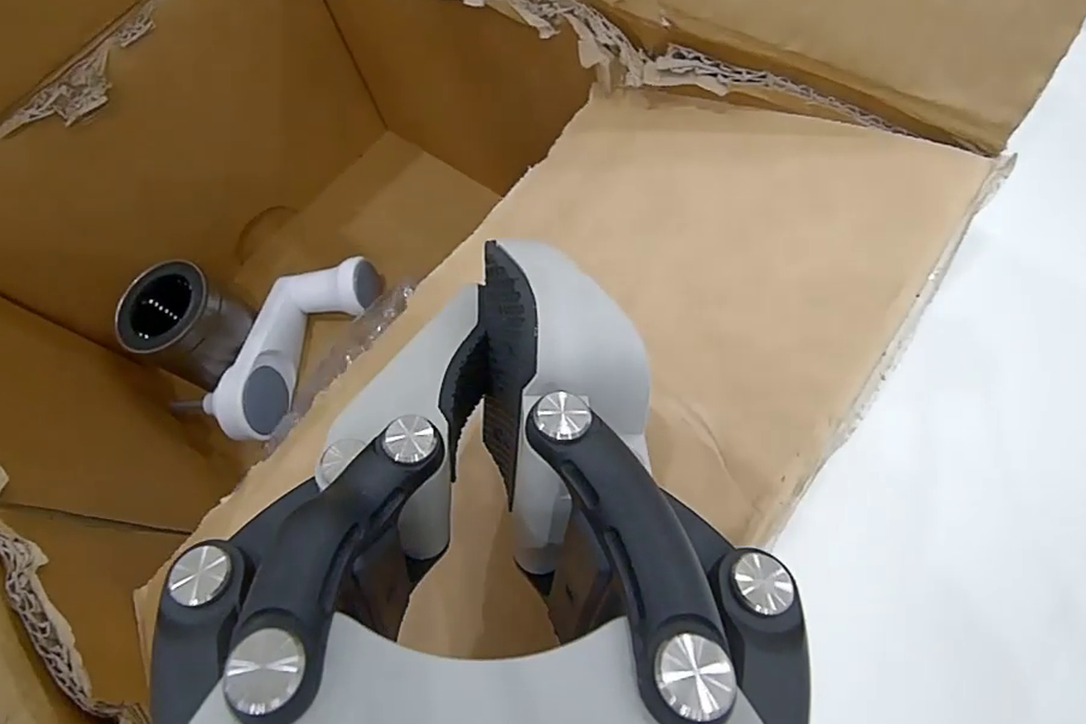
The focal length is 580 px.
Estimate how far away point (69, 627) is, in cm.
14.0
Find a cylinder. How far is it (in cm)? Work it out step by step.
Pixel: (178, 323)
Edge pixels: (159, 366), (204, 275)
Size in the image = √((204 − 159)² + (366 − 275)²) = 102 px
True size ≈ 4.7 cm
Depth = focal length × true size ÷ size in the image = 580 × 4.7 ÷ 102 = 26.7 cm
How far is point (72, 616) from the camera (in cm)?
14.4
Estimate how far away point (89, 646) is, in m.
0.139
